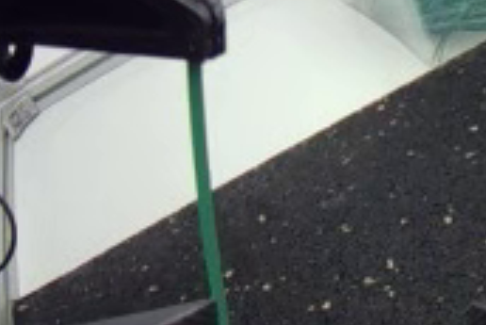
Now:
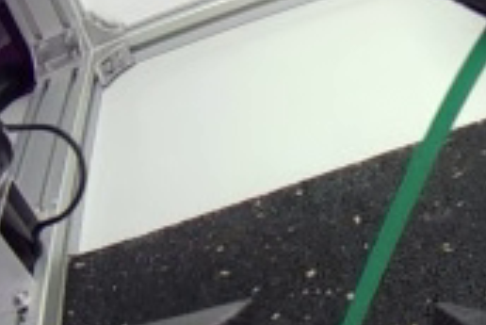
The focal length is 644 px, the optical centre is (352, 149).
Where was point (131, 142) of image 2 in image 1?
[49, 186]
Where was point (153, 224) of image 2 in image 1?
[82, 257]
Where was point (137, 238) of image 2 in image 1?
[69, 273]
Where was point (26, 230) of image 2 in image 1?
out of view
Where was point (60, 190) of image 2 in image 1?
out of view
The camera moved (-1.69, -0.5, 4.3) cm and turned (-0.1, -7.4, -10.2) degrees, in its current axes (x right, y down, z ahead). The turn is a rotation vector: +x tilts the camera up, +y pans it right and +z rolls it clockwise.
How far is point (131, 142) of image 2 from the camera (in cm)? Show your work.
Same point in image 1: (49, 186)
Lens distortion: too large to triangulate
Estimated depth ≈ 62.7 cm
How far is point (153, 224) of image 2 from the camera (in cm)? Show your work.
Same point in image 1: (82, 257)
Lens distortion: too large to triangulate
Estimated depth ≈ 51.4 cm
